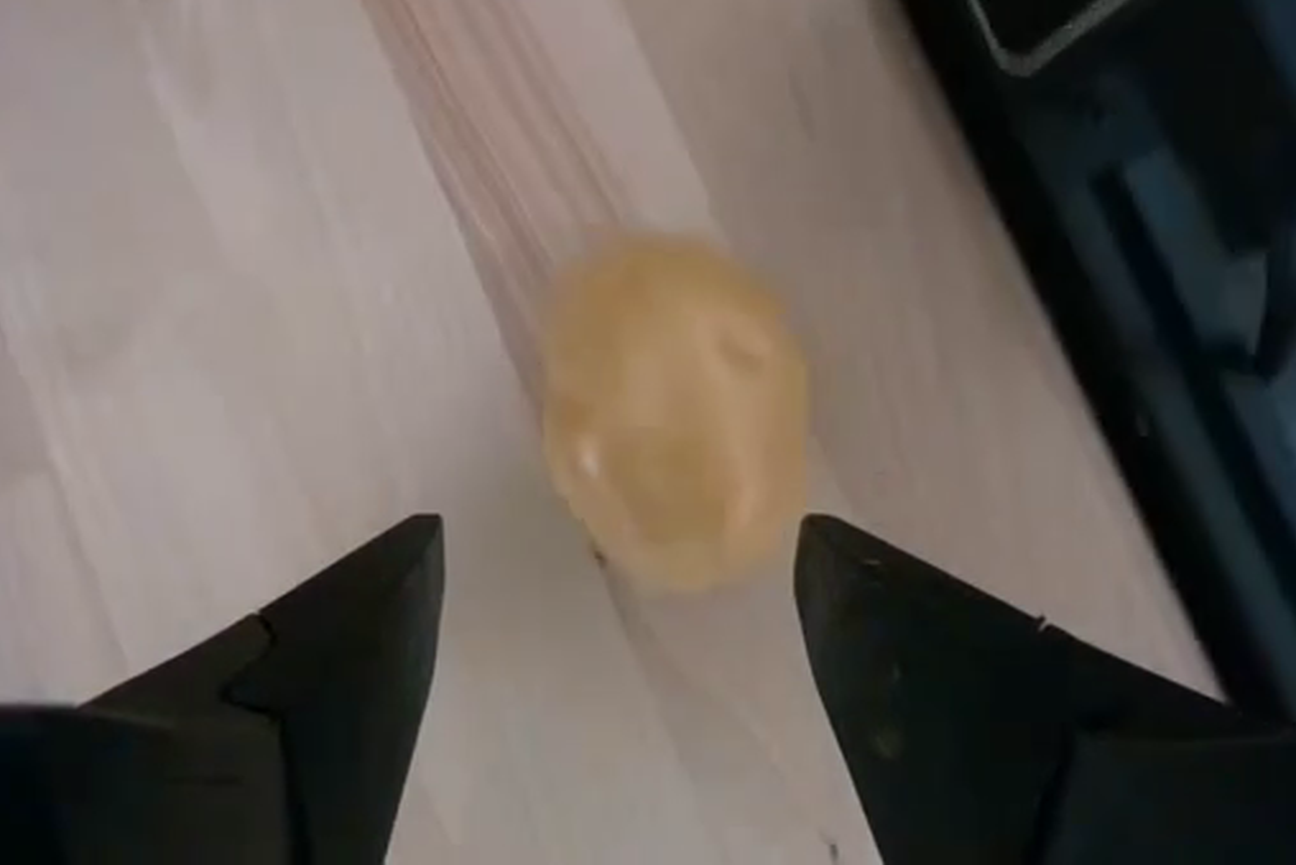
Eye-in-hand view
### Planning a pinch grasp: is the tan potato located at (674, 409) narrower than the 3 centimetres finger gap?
no

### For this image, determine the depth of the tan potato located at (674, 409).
about 13.3 centimetres

